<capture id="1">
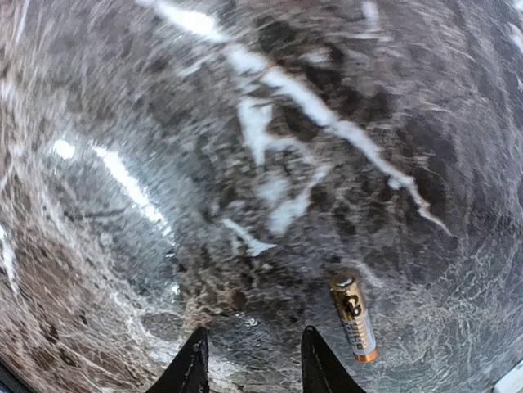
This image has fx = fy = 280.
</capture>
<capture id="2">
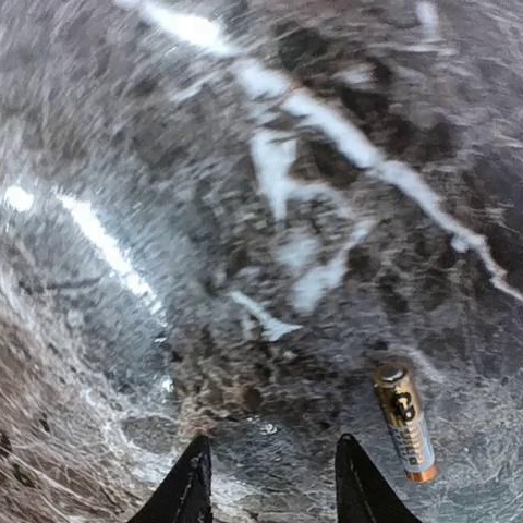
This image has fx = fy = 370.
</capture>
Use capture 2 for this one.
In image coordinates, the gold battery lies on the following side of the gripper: right.
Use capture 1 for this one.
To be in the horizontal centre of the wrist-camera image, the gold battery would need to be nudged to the left.
